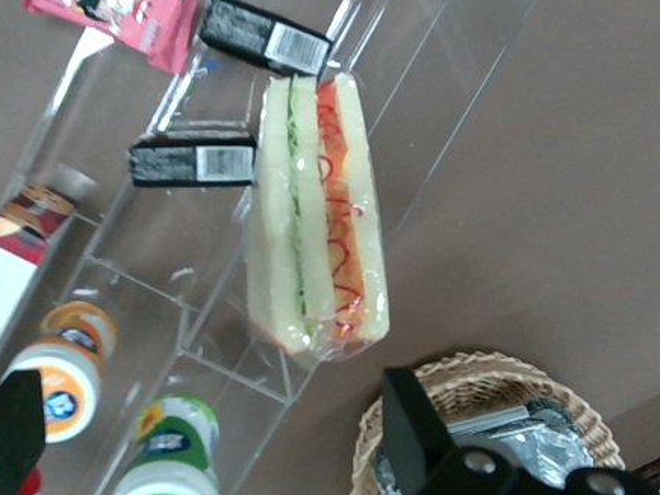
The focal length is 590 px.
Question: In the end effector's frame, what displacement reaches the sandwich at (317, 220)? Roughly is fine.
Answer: I'd say 1 in to the right, 1 in up and 5 in forward.

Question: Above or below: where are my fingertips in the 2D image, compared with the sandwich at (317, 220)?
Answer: The fingertips appear below the sandwich at (317, 220) in the 2D image.

